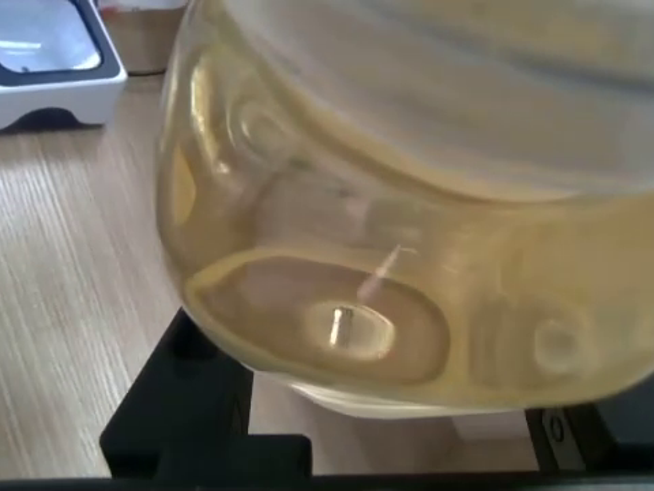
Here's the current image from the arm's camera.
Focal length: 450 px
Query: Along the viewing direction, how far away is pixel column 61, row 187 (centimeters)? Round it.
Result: Approx. 37 cm.
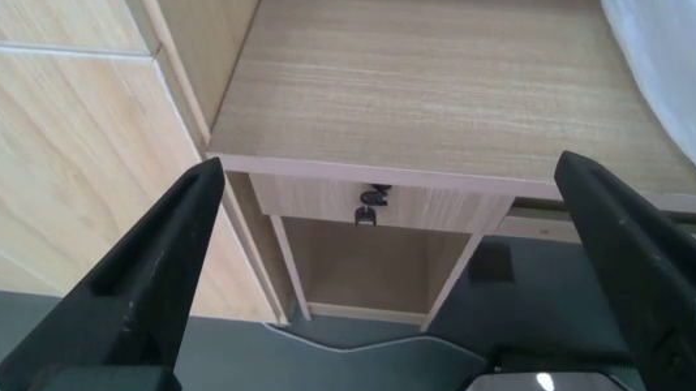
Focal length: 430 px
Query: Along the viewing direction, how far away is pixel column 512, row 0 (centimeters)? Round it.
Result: Approx. 54 cm.
